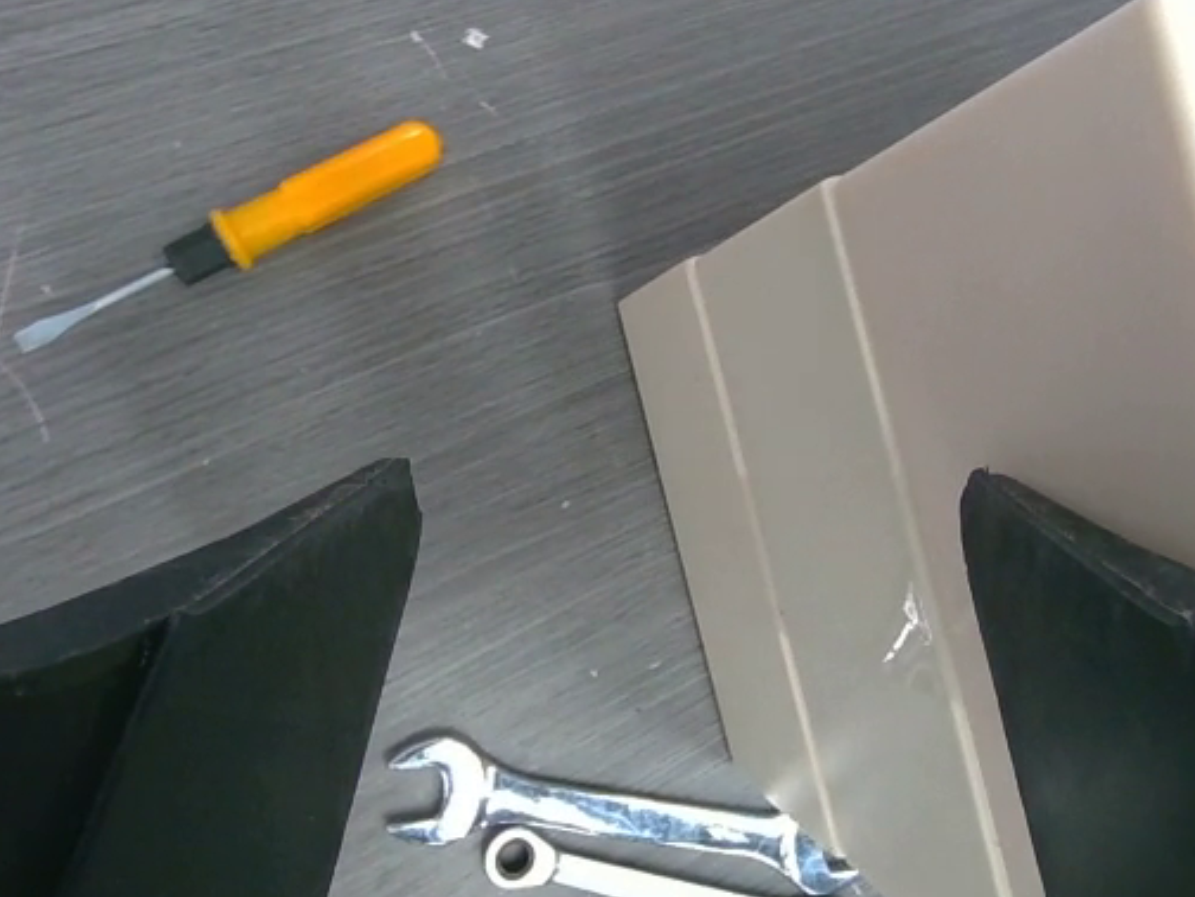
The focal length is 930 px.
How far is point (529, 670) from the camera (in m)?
0.308
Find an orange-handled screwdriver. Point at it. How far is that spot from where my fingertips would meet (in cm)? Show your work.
Where the fingertips would meet: pixel (690, 483), depth ≈ 14.9 cm
Orange-handled screwdriver: pixel (278, 219), depth ≈ 27.8 cm
Ahead = object depth - fingertip depth = 27.8 - 14.9 = 12.9 cm
Right of the fingertips ≈ -12.6 cm
Down from the fingertips ≈ -6.4 cm
Total distance = √(ahead² + right² + down²) = √(12.9² + (-12.6)² + (-6.4)²) = 19.1 cm
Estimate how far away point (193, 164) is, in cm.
28.5
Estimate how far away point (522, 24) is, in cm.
32.4
